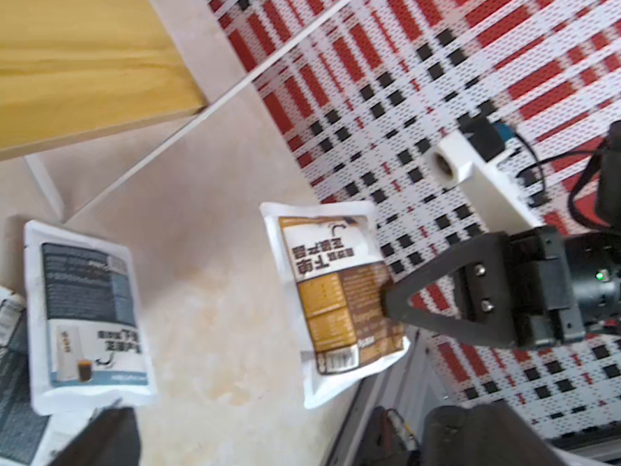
How far is the spot at pixel [605, 49] from where the picture was taken?
Answer:
0.571 m
Please tell me whether the spot at pixel [266, 28] or the spot at pixel [295, 413] is farther from the camera.
Answer:
the spot at pixel [266, 28]
Determine the distance from the spot at pixel [605, 49] to the spot at pixel [239, 172].
Answer:
0.479 m
the spot at pixel [360, 88] or the spot at pixel [239, 172] nearer to camera
Answer:
the spot at pixel [239, 172]
Okay, the spot at pixel [619, 397] versus the spot at pixel [593, 234]: which one's closer to the camera?
Answer:
the spot at pixel [593, 234]
Please estimate how far the spot at pixel [593, 234] lies from the spot at pixel [266, 28].
Answer:
0.567 m
In the actual world, the spot at pixel [360, 88] is how far from the spot at pixel [295, 413]?
Answer:
0.435 m
